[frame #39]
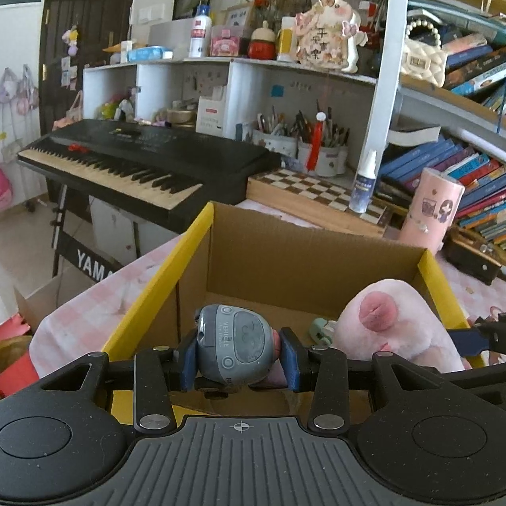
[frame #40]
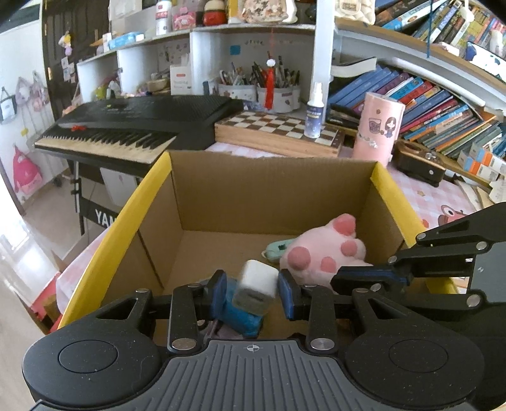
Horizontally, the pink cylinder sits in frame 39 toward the right.
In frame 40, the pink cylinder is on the right.
